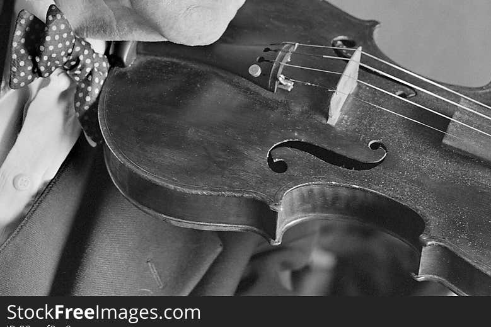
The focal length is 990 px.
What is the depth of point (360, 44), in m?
0.63
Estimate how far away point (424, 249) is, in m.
0.54
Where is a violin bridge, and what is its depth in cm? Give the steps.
Position in the image: (344, 87)
Edge pixels: (329, 123), (360, 46)
Size in the image = √((360 − 329)² + (123 − 46)²) = 83 px
Actual size ≈ 4.9 cm
Depth = focal length × actual size ÷ size in the image = 990 × 4.9 ÷ 83 = 58.4 cm
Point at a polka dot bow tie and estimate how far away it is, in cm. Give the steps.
Position in the image: (55, 55)
Edge pixels: (18, 15), (101, 140)
Size in the image = √((101 − 18)² + (140 − 15)²) = 150 px
Actual size ≈ 8.6 cm
Depth = focal length × actual size ÷ size in the image = 990 × 8.6 ÷ 150 = 56.8 cm
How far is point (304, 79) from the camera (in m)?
0.60
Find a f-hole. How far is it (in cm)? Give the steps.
Position in the image: (322, 155)
Edge pixels: (268, 154), (384, 157)
Size in the image = √((384 − 268)² + (157 − 154)²) = 116 px
Actual size ≈ 6.6 cm
Depth = focal length × actual size ÷ size in the image = 990 × 6.6 ÷ 116 = 56.3 cm
